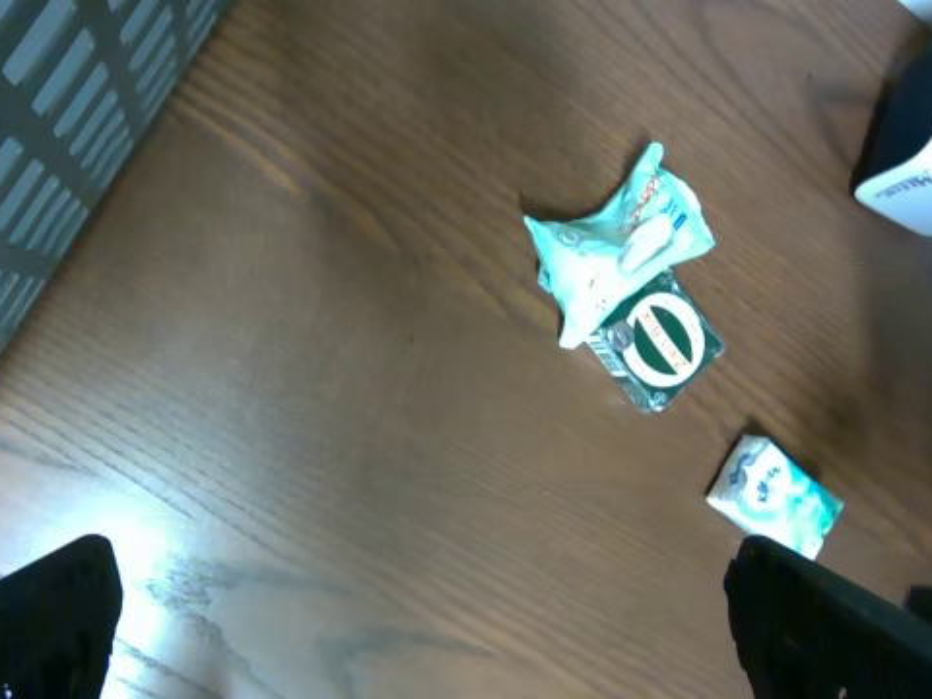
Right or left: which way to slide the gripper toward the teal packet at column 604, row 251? Right.
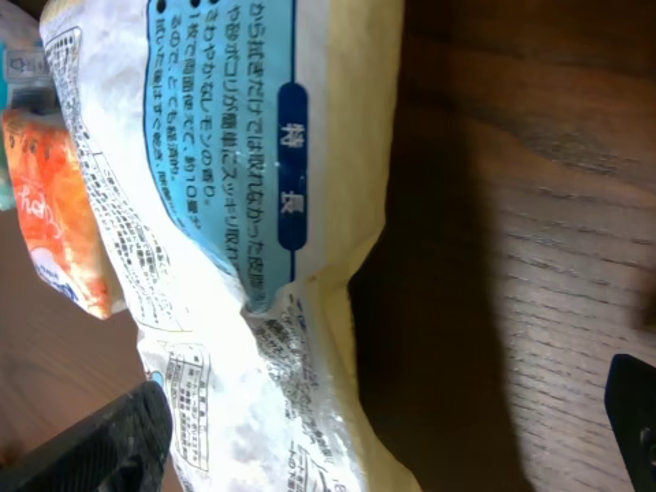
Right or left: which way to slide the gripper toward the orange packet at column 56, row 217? Left.
